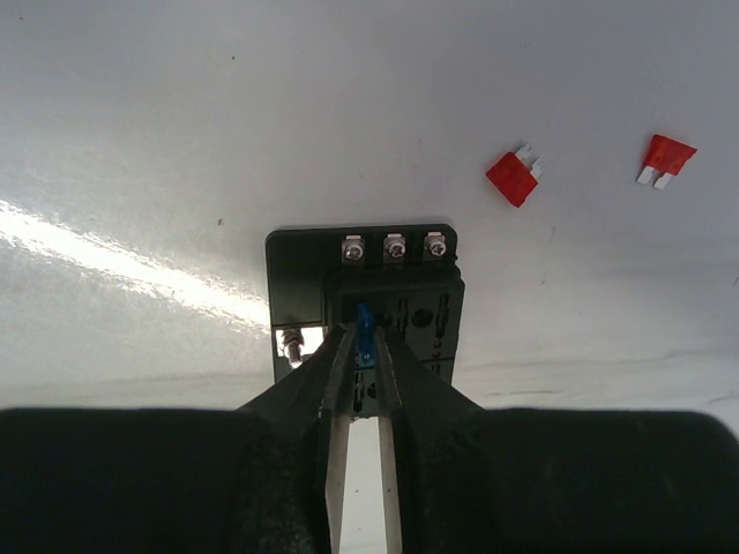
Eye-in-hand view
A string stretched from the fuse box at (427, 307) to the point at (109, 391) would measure 13cm.
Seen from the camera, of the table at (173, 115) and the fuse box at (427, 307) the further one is the fuse box.
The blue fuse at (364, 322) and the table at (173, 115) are 9cm apart.
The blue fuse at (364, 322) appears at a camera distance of 15cm.
